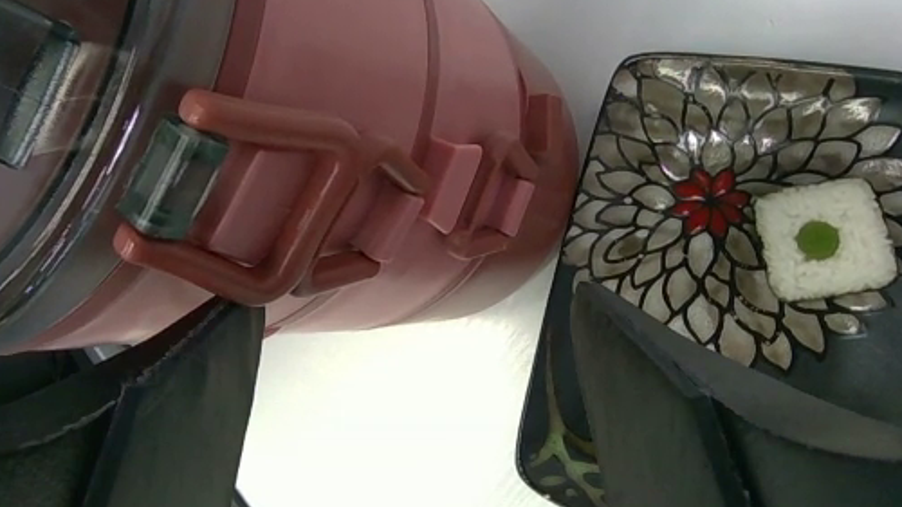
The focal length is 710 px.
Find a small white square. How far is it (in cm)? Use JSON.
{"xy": [863, 264], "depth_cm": 24.3}
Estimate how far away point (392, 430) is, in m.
0.354
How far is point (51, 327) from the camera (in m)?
0.136
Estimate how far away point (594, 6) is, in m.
0.332
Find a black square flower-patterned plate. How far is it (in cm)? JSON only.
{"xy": [699, 136], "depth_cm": 29.2}
